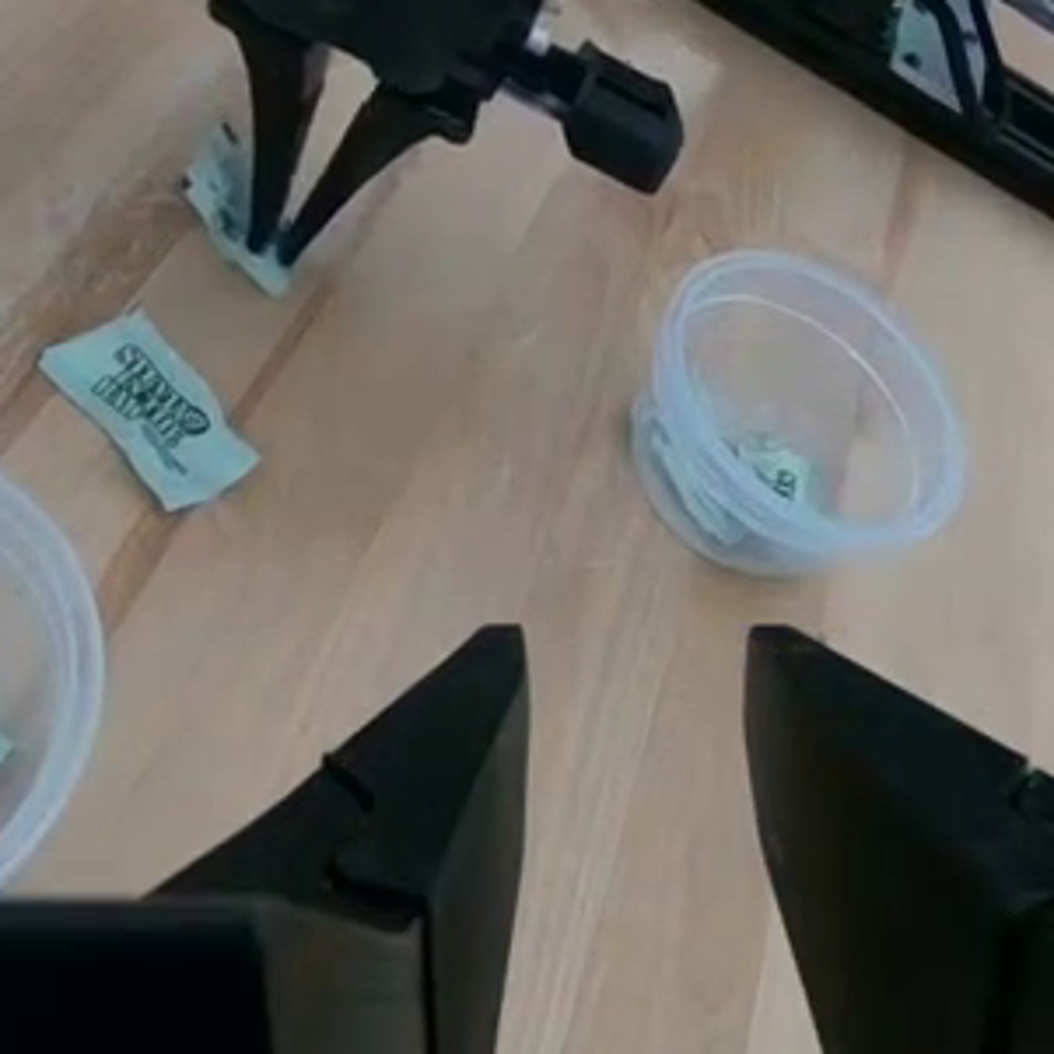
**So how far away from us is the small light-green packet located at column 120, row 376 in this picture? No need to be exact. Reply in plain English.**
The small light-green packet located at column 120, row 376 sits 31 cm from the camera.

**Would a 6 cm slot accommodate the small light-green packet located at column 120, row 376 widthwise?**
Yes

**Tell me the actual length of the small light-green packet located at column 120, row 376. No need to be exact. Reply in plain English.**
The length of the small light-green packet located at column 120, row 376 is about 6 cm.

